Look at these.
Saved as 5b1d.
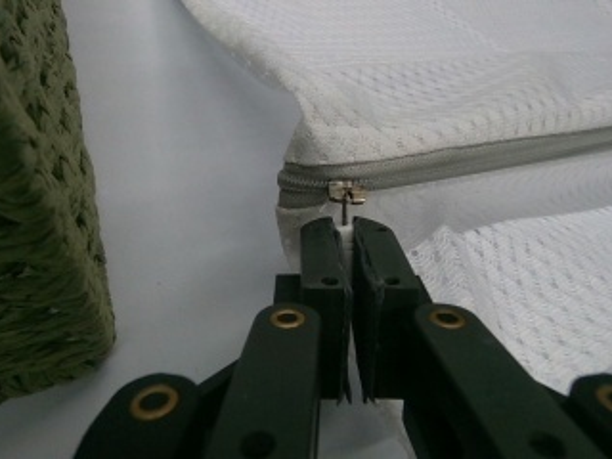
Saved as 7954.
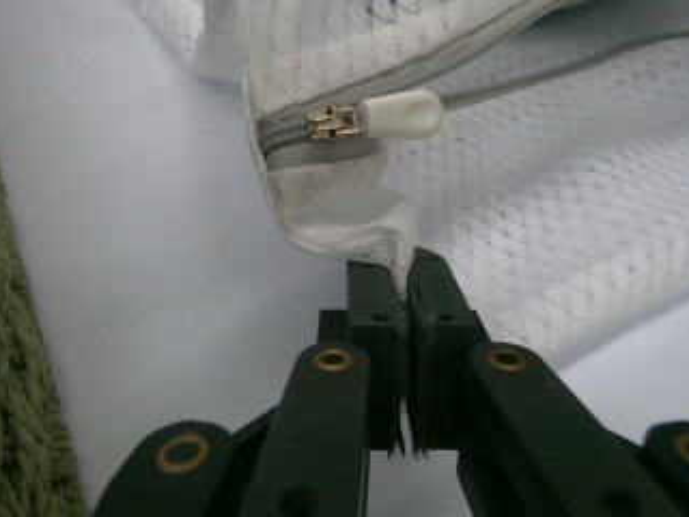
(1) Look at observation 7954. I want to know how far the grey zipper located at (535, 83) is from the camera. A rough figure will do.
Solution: 18 cm
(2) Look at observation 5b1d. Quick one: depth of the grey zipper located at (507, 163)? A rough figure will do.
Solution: 19 cm
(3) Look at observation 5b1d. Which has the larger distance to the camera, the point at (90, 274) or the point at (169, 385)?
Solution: the point at (90, 274)
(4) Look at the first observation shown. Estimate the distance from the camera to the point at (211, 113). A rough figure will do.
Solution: 17 cm
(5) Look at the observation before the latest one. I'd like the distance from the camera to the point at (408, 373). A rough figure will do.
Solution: 8 cm
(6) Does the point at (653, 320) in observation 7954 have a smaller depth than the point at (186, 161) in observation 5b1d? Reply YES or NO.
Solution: YES
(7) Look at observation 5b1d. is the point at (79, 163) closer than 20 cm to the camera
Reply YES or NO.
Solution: YES
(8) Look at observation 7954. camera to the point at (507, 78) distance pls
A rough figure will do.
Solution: 18 cm
